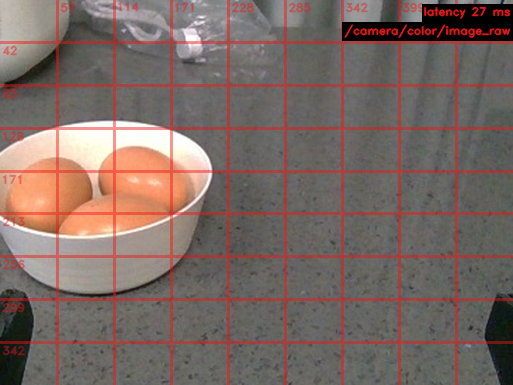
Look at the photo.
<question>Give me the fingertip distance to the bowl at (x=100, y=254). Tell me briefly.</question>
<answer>Approximately 15.9 cm.</answer>
